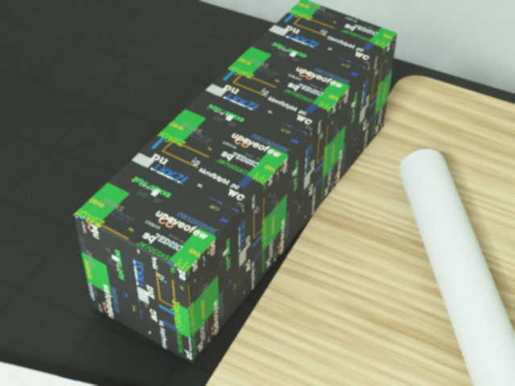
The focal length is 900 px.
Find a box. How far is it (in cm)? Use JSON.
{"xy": [235, 177], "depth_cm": 39.7}
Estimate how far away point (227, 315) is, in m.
0.42
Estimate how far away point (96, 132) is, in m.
0.52
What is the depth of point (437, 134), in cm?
51.8
